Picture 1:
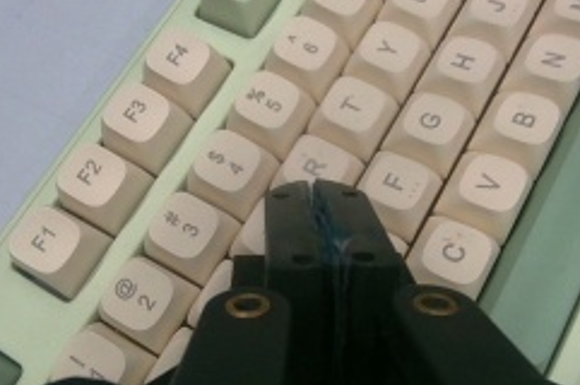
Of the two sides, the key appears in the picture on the left.
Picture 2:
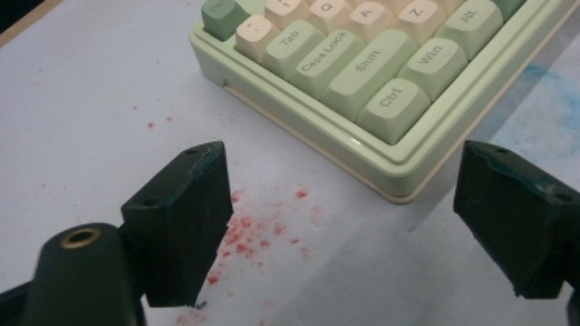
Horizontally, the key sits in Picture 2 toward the right.
